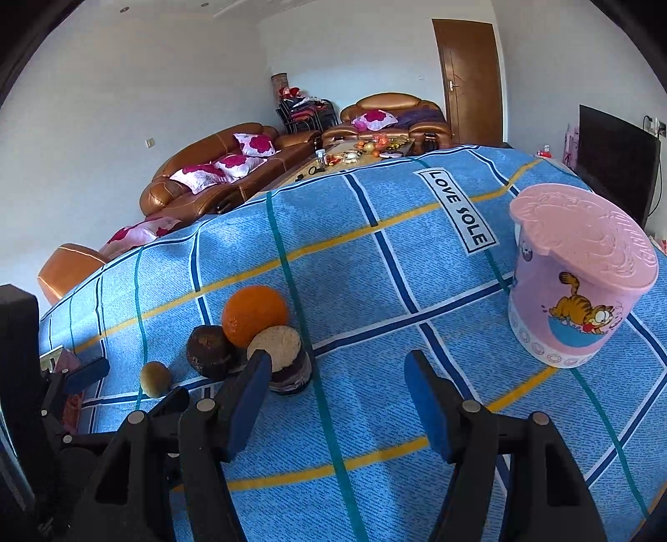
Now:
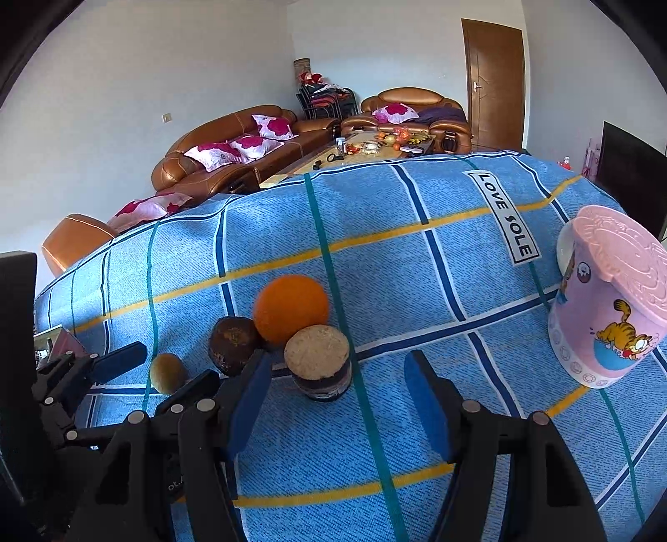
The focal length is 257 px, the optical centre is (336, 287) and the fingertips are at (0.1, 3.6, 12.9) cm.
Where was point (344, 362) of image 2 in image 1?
[299, 358]
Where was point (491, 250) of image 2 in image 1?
[442, 243]
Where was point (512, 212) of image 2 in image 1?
[464, 204]
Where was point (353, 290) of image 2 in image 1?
[310, 293]
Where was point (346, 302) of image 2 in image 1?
[304, 304]
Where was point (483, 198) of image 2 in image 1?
[433, 194]
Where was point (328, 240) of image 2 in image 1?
[286, 251]
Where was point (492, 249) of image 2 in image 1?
[443, 242]
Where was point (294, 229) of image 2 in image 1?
[257, 244]
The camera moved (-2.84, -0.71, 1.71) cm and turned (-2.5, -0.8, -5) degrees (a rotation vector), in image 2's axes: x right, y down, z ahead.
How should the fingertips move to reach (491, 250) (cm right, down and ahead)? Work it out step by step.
Match in image 1: (442, 243)
Lens distortion: too large to triangulate
Depth by eye ~ 16.8 cm
Right of the camera ~ 11.7 cm
Down from the camera ~ -2.8 cm
From the fingertips = (right, down, depth) - fingertips = (11.7, -2.8, 16.8) - (0.1, 3.6, 12.9) = (11.6, -6.4, 3.9) cm
Between the fingers? no
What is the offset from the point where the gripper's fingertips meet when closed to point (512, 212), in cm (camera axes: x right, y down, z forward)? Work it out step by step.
Match in image 1: (464, 204)
Lens distortion: too large to triangulate
Depth by eye ~ 17.6 cm
Right of the camera ~ 15.1 cm
Down from the camera ~ -6.4 cm
From the fingertips = (right, down, depth) - fingertips = (15.1, -6.4, 17.6) - (0.1, 3.6, 12.9) = (15.0, -10.0, 4.7) cm
Between the fingers? no
